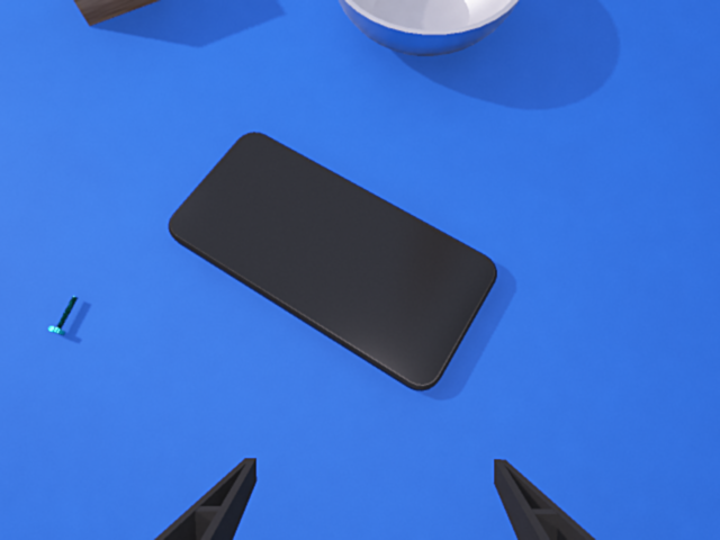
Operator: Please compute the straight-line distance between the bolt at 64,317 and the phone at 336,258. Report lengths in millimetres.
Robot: 134
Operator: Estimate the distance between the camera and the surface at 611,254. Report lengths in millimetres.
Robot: 253
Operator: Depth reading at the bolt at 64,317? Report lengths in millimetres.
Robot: 236
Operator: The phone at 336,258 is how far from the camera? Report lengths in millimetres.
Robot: 244
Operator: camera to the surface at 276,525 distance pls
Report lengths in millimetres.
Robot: 207
